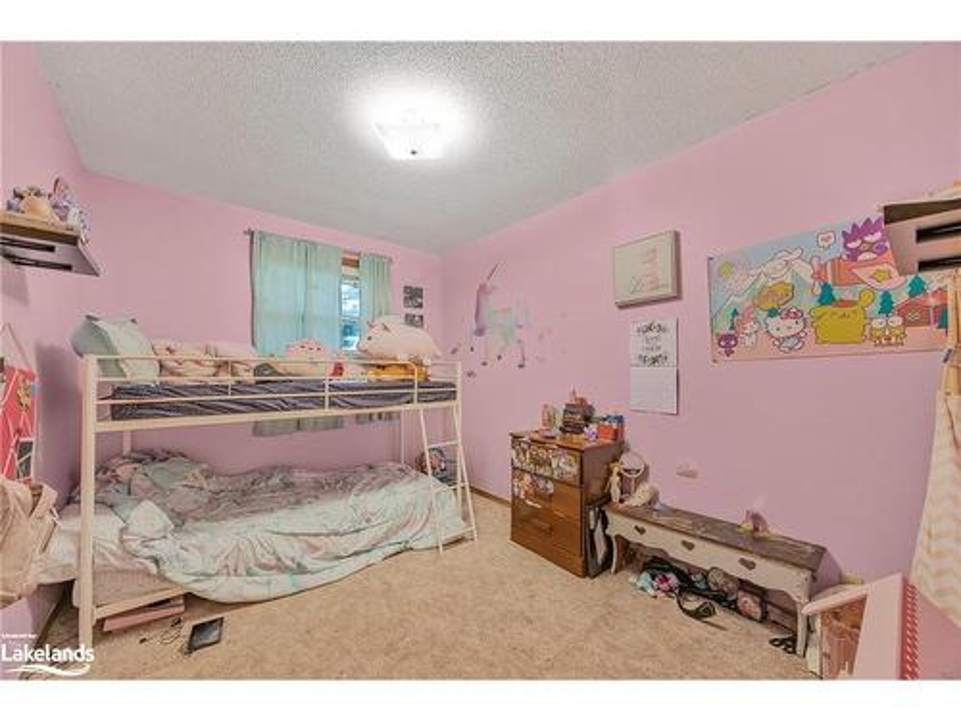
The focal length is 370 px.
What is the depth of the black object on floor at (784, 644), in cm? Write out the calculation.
Edges: (768, 643), (796, 643)
Actual span: about 12.5 cm
Span in pixels = 796 - 768 = 28 px
Depth = focal length * actual span / span in pixels = 370 * 12.5 / 28 = 165.2 cm
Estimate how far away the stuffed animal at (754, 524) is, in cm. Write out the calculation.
Edges: (738, 525), (768, 525)
Actual span: about 16.6 cm
Span in pixels = 768 - 738 = 30 px
Depth = focal length * actual span / span in pixels = 370 * 16.6 / 30 = 204.7 cm
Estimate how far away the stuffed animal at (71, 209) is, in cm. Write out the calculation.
Edges: (53, 180), (87, 241)
Actual span: about 31.4 cm
Span in pixels = sqrt((87 - 53)^2 + (241 - 180)^2) = 70 px
Depth = focal length * actual span / span in pixels = 370 * 31.4 / 70 = 166.0 cm
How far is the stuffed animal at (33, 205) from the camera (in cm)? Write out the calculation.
Edges: (5, 208), (60, 220)
Actual span: about 19.8 cm
Span in pixels = sqrt((60 - 5)^2 + (220 - 208)^2) = 56 px
Depth = focal length * actual span / span in pixels = 370 * 19.8 / 56 = 130.8 cm
